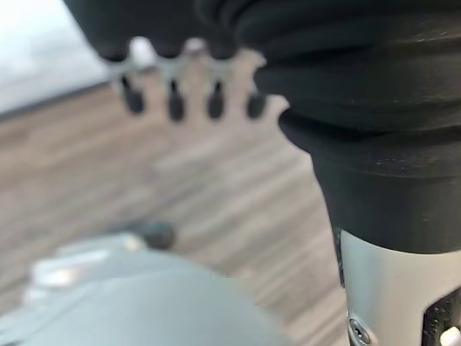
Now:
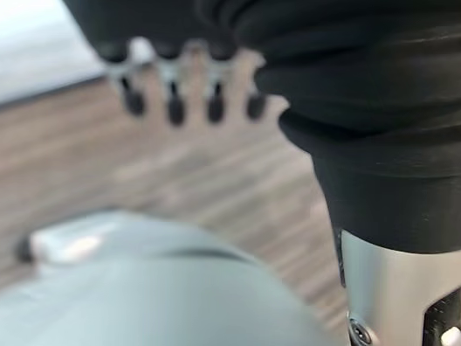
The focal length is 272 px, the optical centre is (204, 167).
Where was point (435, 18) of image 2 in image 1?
on the gripper
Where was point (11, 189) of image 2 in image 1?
[64, 181]
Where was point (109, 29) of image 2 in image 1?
on the gripper
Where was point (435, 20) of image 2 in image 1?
on the gripper
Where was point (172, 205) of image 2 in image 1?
[214, 193]
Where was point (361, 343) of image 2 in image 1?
on the gripper
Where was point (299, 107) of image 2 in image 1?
on the gripper
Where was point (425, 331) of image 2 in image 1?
on the gripper
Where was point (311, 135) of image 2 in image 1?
on the gripper
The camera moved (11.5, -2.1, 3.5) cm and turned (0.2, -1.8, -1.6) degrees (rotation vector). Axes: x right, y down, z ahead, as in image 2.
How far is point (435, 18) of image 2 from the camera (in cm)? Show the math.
Match in image 1: it moves with the camera, so can't triangulate
Estimated depth ≈ 5.2 cm
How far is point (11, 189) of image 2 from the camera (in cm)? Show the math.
Match in image 1: (64, 181)
Lens distortion: small
Without the rotation = (64, 181) rotated by (-0.2, 1.8, 1.6) degrees = (74, 178)
Disparity in x = 74 - 11 = 63 px
Pixels from centre = 74 - 204 = -130 px
Depth = (focal length × move right - pixels from centre × move ahead) / disparity = (272 × 11.5 - (-130) × 3.5) / 63 = (3128 - (-455)) / 63 = 3583 / 63 = 56.9 cm
